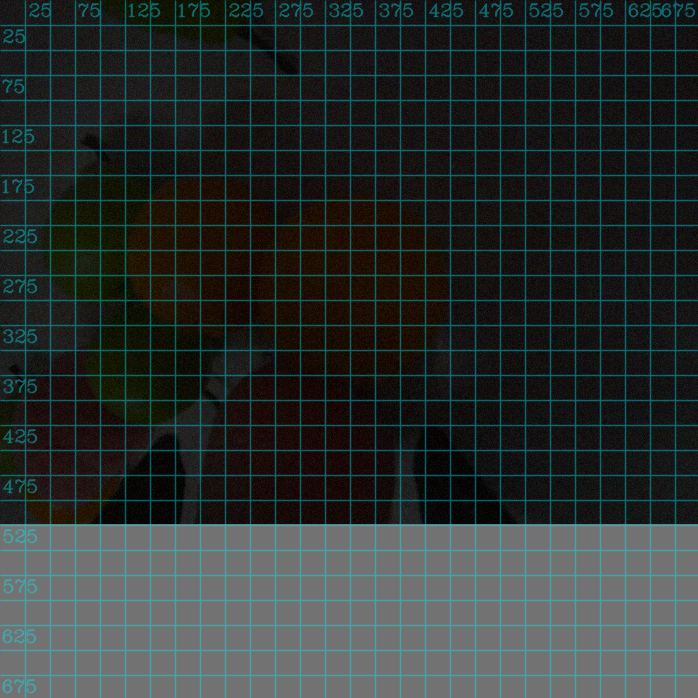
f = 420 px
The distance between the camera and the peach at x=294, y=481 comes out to 7.4 centimeters.
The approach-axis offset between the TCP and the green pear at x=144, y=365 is 1.3 centimeters.
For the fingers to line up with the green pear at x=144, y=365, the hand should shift 3.6 centimeters to the left.
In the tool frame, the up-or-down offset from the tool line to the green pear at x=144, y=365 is 1.2 centimeters up.
